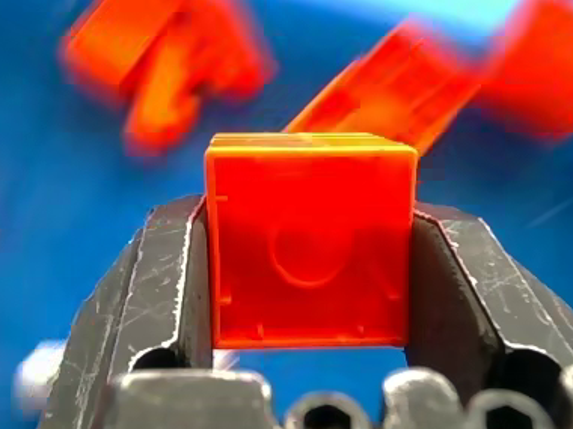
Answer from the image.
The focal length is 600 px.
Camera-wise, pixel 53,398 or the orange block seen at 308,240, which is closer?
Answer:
pixel 53,398
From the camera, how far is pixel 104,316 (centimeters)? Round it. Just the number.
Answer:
7
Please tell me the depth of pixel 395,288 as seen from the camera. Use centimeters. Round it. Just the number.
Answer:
9
